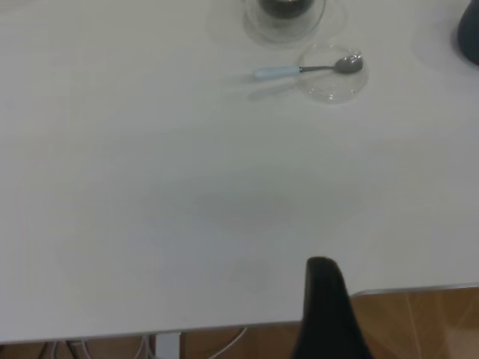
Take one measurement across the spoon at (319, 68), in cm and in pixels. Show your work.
Actual size ≈ 13.5 cm
Edge pixels: (256, 78), (363, 62)
Size in the image = √((363 − 256)² + (78 − 62)²) = 108 px
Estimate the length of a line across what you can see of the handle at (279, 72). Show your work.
Actual size ≈ 5.8 cm
Edge pixels: (253, 75), (299, 70)
Size in the image = √((299 − 253)² + (75 − 70)²) = 46 px
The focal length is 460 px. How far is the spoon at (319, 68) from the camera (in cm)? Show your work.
Distance = focal length × actual size / size in the image = 460 × 13.5 / 108 = 57.5 cm
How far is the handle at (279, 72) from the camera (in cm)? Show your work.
Distance = focal length × actual size / size in the image = 460 × 5.8 / 46 = 58.0 cm
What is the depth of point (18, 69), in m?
0.589
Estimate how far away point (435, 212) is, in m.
0.496
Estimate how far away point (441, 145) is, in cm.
52.8
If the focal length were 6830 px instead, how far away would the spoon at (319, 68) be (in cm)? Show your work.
Distance = focal length × actual size / size in the image = 6830 × 13.5 / 108 = 853.8 cm
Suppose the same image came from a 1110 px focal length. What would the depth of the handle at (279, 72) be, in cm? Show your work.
Distance = focal length × actual size / size in the image = 1110 × 5.8 / 46 = 140.0 cm
